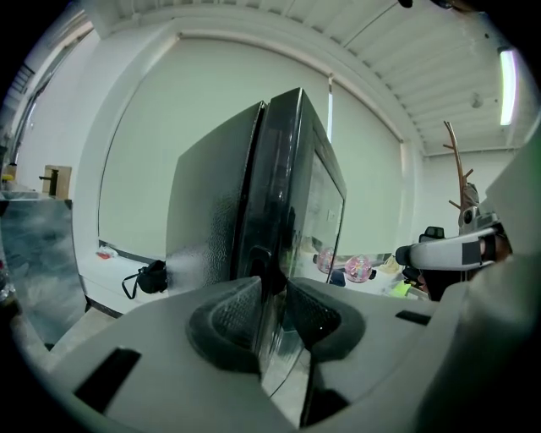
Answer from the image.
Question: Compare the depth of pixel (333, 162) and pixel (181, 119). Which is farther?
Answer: I'd go with pixel (181, 119).

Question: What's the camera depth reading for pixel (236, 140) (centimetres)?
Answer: The depth is 12.9 centimeters.

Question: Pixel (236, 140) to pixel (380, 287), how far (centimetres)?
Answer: Somewhere around 185.5 centimeters.

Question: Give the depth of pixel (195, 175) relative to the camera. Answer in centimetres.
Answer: Around 17.8 centimeters.

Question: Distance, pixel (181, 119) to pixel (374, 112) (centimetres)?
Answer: It's about 229.8 centimeters.

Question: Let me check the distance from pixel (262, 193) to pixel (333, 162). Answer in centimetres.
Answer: Roughly 14.3 centimeters in a straight line.

